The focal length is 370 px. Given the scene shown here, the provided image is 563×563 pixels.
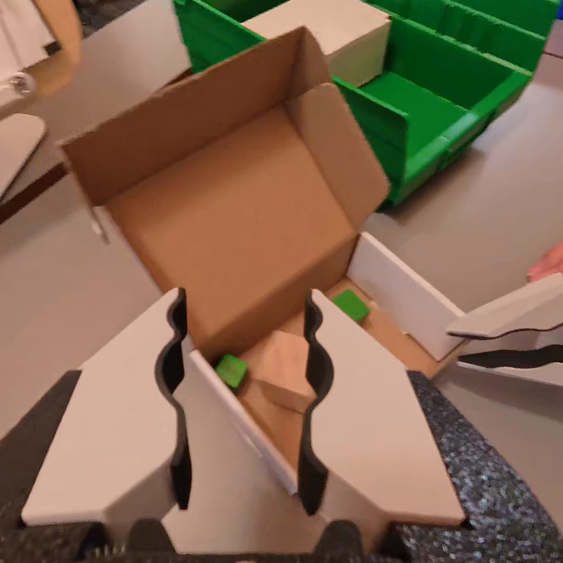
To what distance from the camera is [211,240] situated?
9.48 inches

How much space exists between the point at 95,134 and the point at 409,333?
24.7 centimetres

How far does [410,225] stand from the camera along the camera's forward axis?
36.6 centimetres

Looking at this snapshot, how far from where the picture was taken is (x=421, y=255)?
1.138 feet

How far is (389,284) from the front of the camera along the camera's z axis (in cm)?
29.2

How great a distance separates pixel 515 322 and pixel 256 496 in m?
0.186

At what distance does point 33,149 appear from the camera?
39.9 centimetres

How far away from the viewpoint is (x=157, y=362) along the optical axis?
91mm

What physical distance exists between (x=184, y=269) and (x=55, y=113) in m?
0.343

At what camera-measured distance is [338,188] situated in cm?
27.7

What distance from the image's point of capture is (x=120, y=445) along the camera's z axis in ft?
0.221

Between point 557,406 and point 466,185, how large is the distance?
0.218 m

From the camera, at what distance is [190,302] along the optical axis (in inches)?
9.07

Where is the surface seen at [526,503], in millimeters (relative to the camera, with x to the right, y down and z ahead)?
(42, 39, 64)

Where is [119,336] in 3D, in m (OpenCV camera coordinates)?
(-0.047, 0.016, 0.101)

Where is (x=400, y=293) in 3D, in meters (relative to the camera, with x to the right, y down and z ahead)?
(0.086, 0.012, 0.285)

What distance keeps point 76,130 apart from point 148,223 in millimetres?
280
